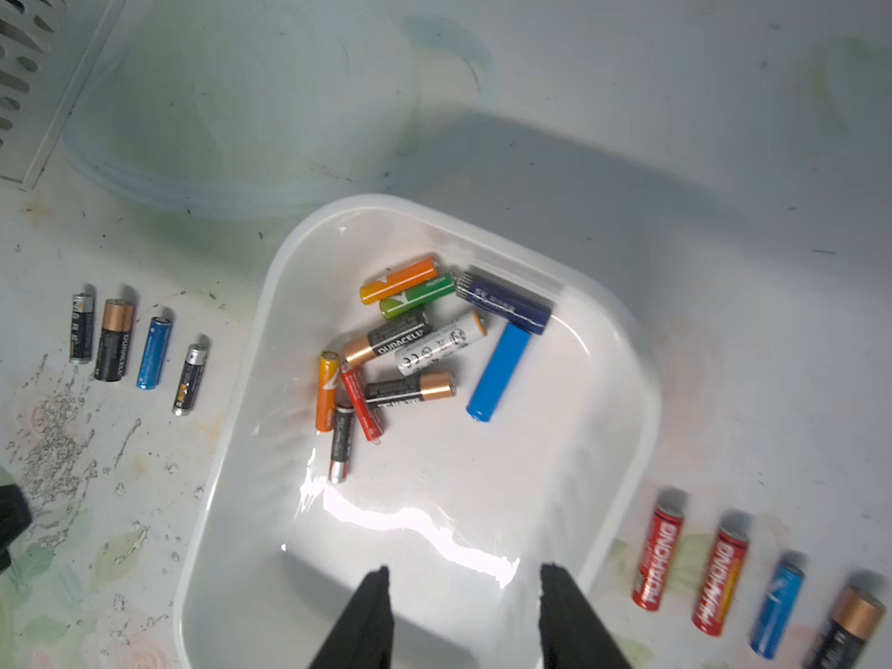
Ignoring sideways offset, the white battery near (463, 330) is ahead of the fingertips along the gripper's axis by 13.8 cm.
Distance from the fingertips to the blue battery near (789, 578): 19.9 cm.
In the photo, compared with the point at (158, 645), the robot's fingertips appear higher.
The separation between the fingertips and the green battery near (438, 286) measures 14.6 cm.
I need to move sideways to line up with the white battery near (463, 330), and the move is 0.6 cm to the right.
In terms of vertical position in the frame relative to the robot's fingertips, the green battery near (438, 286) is further up.
